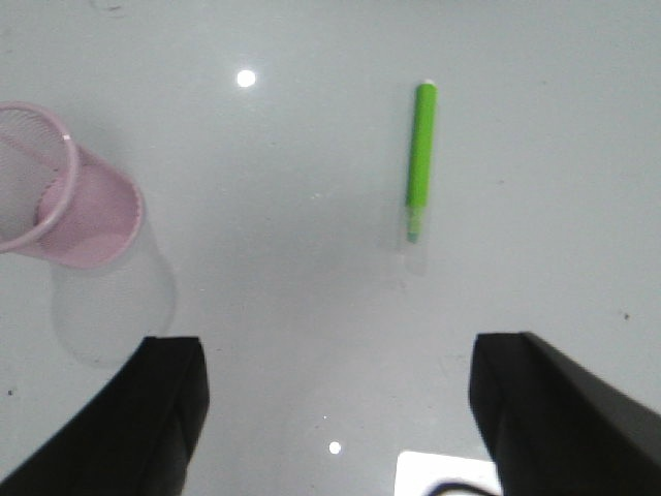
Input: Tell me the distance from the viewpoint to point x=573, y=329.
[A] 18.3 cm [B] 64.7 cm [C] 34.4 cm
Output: C
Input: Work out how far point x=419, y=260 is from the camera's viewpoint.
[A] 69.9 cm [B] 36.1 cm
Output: B
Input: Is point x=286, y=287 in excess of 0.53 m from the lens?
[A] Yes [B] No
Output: B
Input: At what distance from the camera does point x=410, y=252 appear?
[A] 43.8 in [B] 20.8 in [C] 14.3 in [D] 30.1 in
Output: C
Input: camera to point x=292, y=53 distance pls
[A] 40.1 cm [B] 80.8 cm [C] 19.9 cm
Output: A
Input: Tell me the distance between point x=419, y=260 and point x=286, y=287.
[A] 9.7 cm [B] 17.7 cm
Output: A
